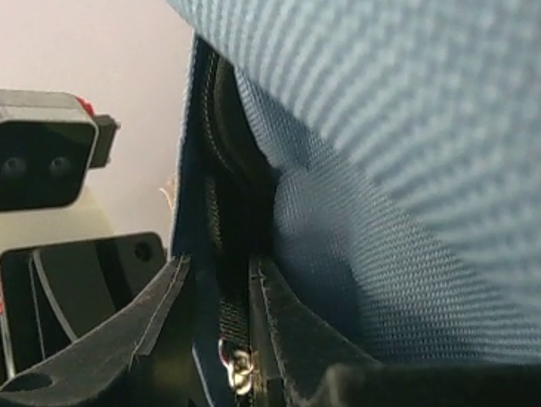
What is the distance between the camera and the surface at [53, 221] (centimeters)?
21.8
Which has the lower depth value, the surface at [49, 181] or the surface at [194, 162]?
surface at [194, 162]
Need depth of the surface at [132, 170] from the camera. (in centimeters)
58.5
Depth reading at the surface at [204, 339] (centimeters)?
15.6
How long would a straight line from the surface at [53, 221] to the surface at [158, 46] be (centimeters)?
34.6
